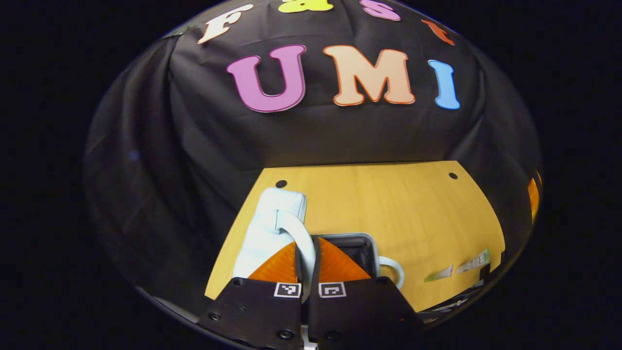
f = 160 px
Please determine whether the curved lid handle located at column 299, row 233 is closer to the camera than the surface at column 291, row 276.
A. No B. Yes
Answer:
A
